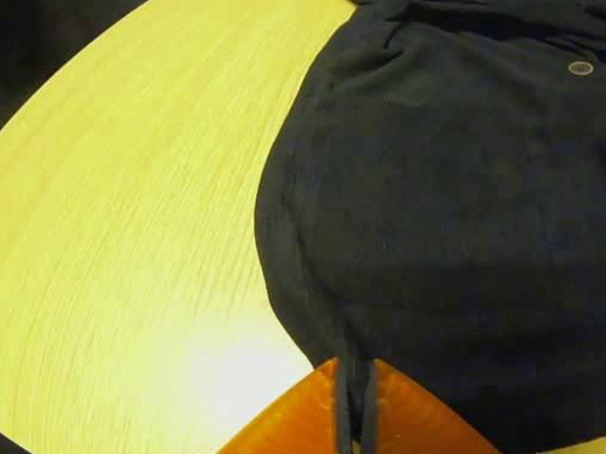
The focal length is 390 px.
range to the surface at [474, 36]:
11 inches.
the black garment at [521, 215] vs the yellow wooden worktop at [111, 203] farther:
The yellow wooden worktop.
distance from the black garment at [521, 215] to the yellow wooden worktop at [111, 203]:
9 inches.
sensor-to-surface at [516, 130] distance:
8 inches.
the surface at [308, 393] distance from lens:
5 inches.
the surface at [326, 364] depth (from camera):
5 inches.
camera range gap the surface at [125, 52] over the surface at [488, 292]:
7 inches.
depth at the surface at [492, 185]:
7 inches.
